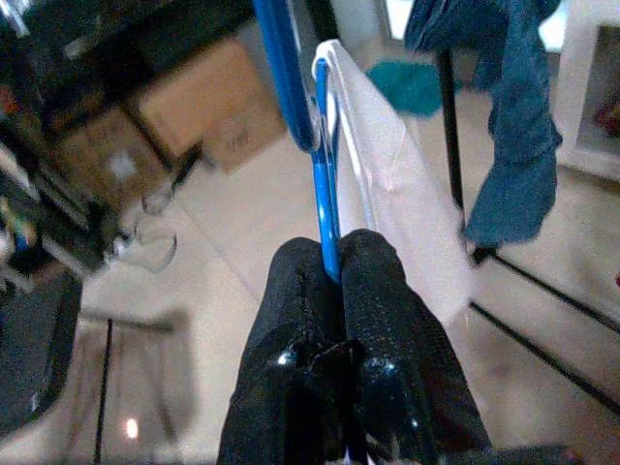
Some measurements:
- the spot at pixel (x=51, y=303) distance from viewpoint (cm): 91.9
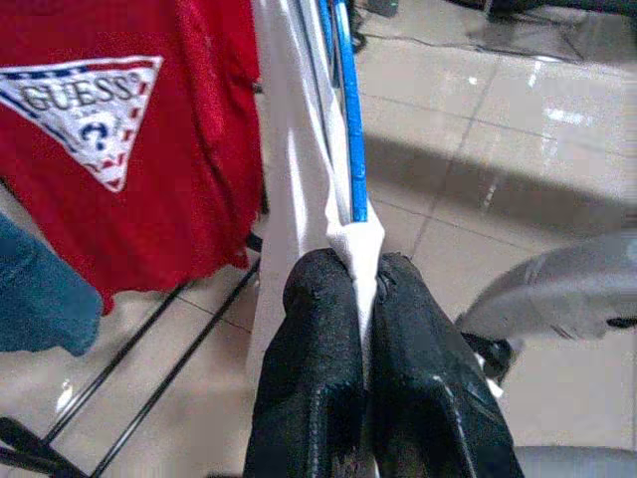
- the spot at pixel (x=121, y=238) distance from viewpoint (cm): 77.8
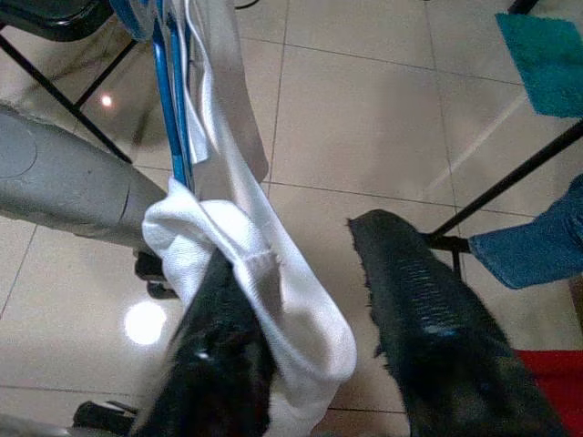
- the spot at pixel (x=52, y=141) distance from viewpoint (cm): 33.9
